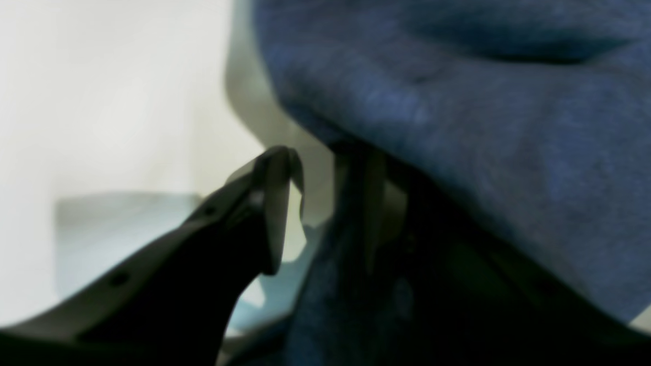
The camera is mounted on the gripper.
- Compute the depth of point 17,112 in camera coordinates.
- approximately 10.8 centimeters
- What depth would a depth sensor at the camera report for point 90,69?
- approximately 11.2 centimeters
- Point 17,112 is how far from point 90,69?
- approximately 2.8 centimeters
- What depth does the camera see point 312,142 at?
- approximately 12.4 centimeters
